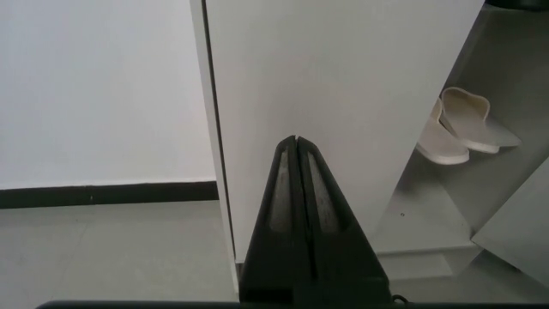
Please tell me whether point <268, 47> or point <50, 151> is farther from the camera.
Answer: Point <50, 151>.
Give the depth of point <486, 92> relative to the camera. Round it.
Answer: Around 59 cm.
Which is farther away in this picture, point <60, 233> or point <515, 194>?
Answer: Point <60, 233>.
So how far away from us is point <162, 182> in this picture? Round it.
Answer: Around 80 cm.
